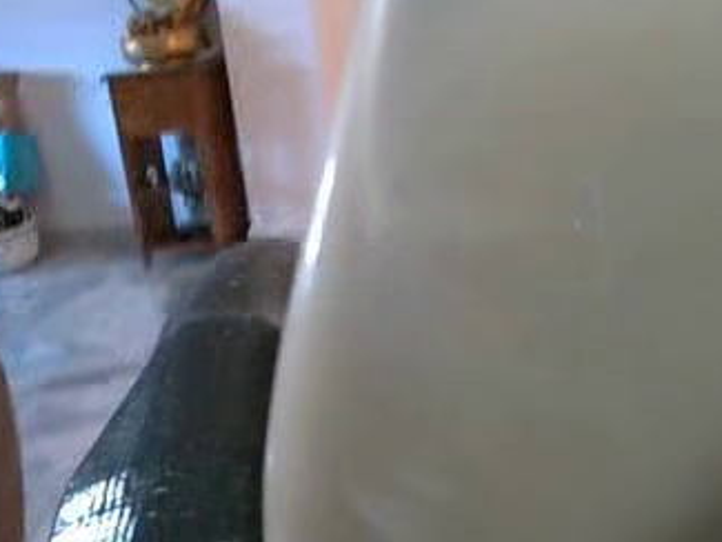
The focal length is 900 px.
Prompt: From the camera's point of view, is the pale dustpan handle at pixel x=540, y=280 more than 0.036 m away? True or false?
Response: true

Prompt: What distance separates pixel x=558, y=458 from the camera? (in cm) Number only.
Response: 6.3

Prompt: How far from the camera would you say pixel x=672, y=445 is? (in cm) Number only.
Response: 6.1

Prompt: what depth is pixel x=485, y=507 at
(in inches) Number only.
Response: 2.5

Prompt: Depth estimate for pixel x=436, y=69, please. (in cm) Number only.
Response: 6.2

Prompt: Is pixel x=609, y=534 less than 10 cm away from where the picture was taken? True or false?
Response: true

